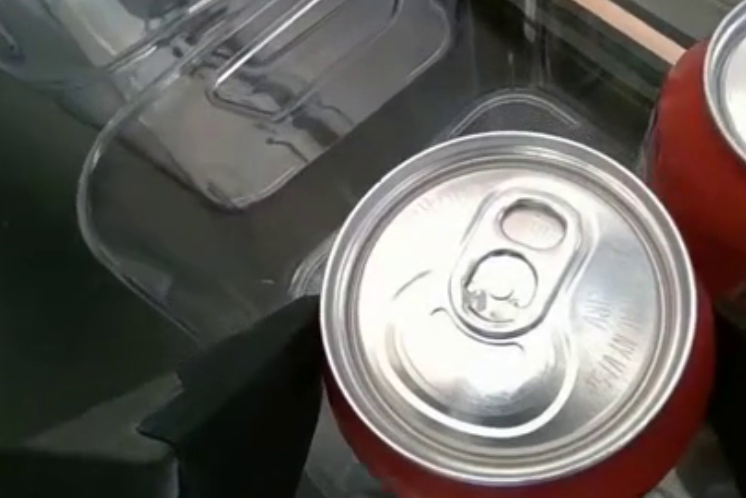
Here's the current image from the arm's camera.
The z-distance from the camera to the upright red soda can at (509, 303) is 0.084m.
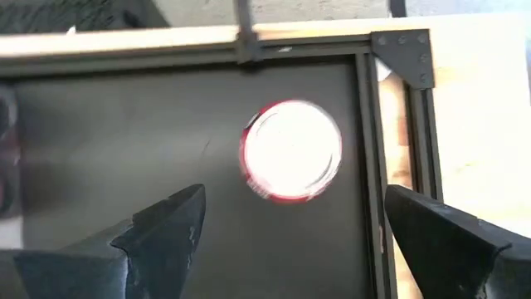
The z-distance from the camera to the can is 0.155m.
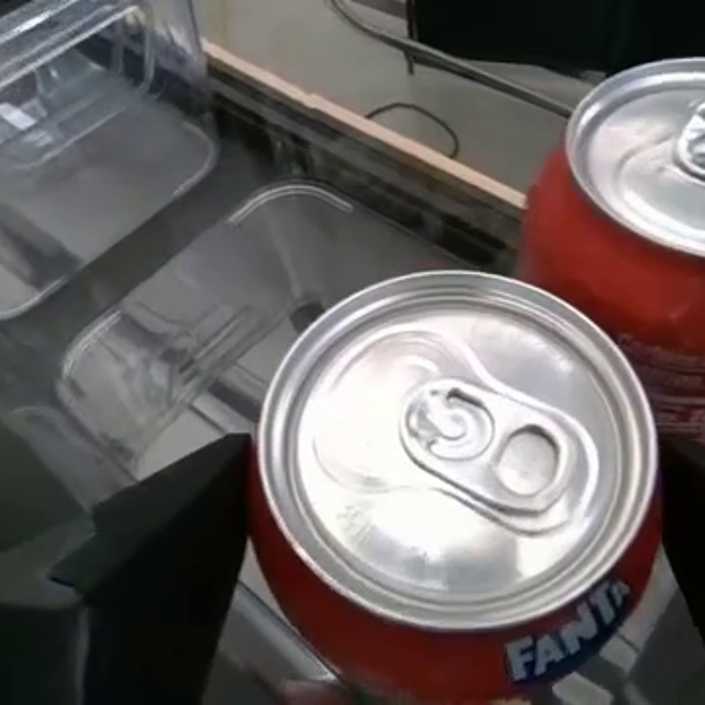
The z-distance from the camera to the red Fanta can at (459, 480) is 0.083m.
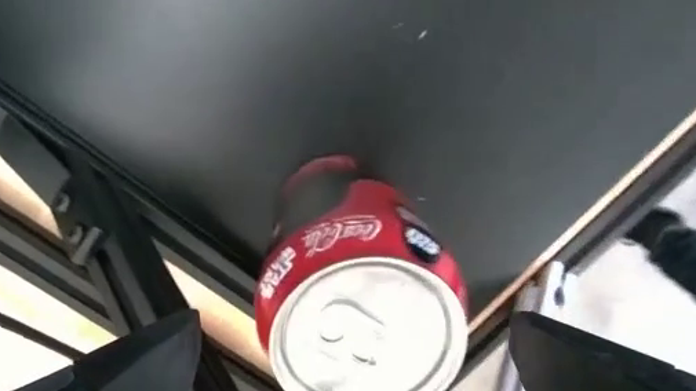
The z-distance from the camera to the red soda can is 0.141m.
